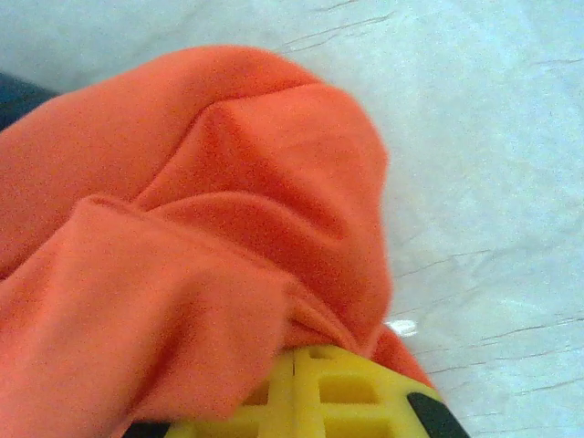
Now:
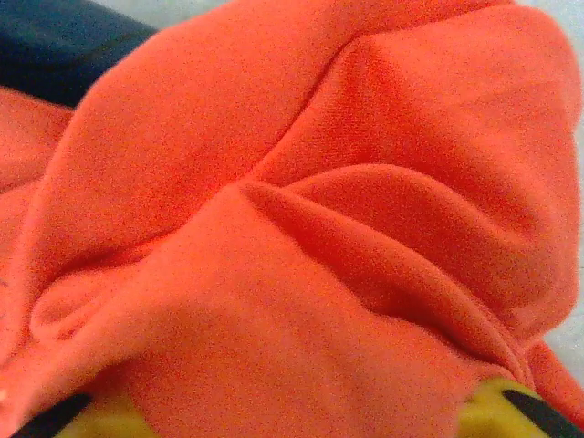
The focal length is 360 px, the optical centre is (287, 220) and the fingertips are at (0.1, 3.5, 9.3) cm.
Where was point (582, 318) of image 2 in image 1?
[414, 312]
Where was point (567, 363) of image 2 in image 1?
[408, 349]
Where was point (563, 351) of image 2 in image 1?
[405, 340]
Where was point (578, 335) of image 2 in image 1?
[413, 325]
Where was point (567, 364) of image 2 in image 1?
[408, 350]
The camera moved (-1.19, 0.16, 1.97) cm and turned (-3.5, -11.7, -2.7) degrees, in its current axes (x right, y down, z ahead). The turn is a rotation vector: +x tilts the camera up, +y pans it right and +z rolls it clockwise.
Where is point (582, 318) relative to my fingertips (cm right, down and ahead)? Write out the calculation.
Same point in image 1: (414, 312)
Lens distortion: small
Corrected for the turn = (414, 312) rotated by (3.5, 11.7, 2.7) degrees = (497, 305)
Parallax in x = 497 - 582 = -85 px
Pixels from centre = 497 - 287 = 210 px
Depth = (focal length * move right - pixels from centre * move ahead) / parallax = (360 * (-1.19) - 210 * 1.97) / (-85) = (-428.4 - 413.7) / (-85) = -842.1 / (-85) = 9.9 cm
Right of the camera = (x - centre x) * depth / focal length = (582 - 287) * 9.9 / 360 = 8.1 cm
Down from the camera = (y - centre y) * depth / focal length = (318 - 220) * 9.9 / 360 = 2.7 cm
From the fingertips = (right, down, depth) - fingertips = (8.1, 2.7, 9.9) - (0.1, 3.5, 9.3) = (8.0, -0.8, 0.6) cm
Between the fingers? no
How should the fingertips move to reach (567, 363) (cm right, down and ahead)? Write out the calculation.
Same point in image 1: (408, 349)
Lens distortion: small
Corrected for the turn = (408, 349) rotated by (3.5, 11.7, 2.7) degrees = (487, 343)
Parallax in x = 487 - 567 = -80 px
Pixels from centre = 487 - 287 = 200 px
Depth = (focal length * move right - pixels from centre * move ahead) / parallax = (360 * (-1.19) - 200 * 1.97) / (-80) = (-428.4 - 394) / (-80) = -822.4 / (-80) = 10.3 cm
Right of the camera = (x - centre x) * depth / focal length = (567 - 287) * 10.3 / 360 = 8.0 cm
Down from the camera = (y - centre y) * depth / focal length = (363 - 220) * 10.3 / 360 = 4.1 cm
From the fingertips = (right, down, depth) - fingertips = (8.0, 4.1, 10.3) - (0.1, 3.5, 9.3) = (7.9, 0.6, 1.0) cm
Between the fingers? no
